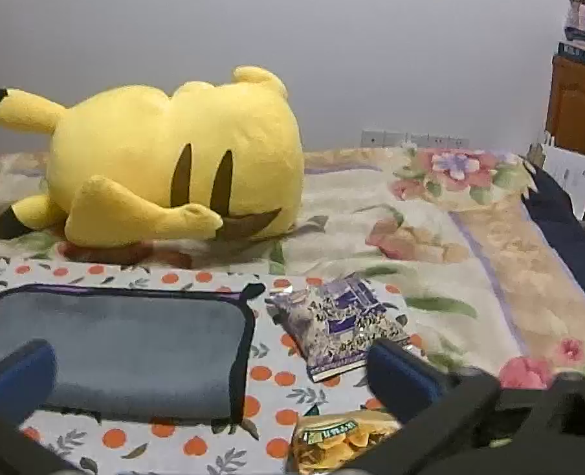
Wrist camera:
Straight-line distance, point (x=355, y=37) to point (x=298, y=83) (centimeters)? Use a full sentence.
A string stretched from point (x=355, y=37) to point (x=298, y=83) would measure 26.8 centimeters.
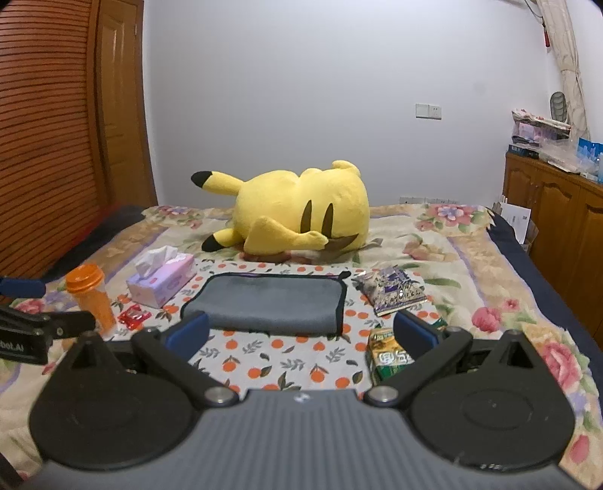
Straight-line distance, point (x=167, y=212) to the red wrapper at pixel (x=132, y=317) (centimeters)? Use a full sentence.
A string stretched from point (x=167, y=212) to the red wrapper at pixel (x=132, y=317) would measure 70.8 centimeters.
